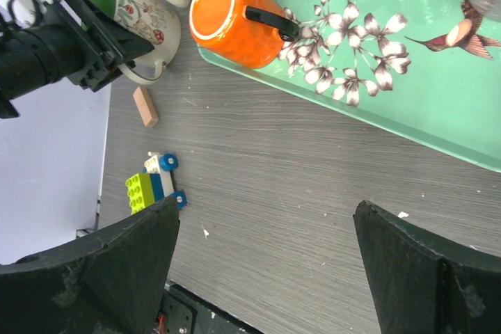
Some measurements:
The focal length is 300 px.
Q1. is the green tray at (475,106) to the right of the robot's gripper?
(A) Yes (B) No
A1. A

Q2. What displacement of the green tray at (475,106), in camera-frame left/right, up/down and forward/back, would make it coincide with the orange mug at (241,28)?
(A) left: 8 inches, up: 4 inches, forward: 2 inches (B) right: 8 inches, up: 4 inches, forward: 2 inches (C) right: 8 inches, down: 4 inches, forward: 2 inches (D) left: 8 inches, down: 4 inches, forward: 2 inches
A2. A

